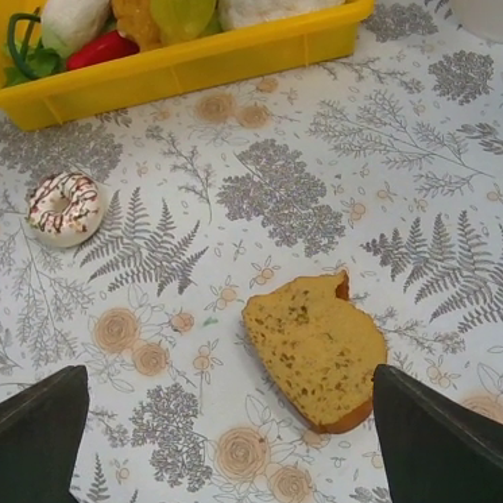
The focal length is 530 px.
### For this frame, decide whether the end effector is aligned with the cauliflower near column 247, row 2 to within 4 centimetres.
No

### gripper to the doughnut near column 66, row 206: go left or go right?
left

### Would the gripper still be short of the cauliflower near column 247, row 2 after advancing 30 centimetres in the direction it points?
Yes

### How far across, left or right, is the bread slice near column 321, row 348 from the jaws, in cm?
right 6.4

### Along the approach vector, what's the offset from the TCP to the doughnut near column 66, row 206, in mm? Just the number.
292

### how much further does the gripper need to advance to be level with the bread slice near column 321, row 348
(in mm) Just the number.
144

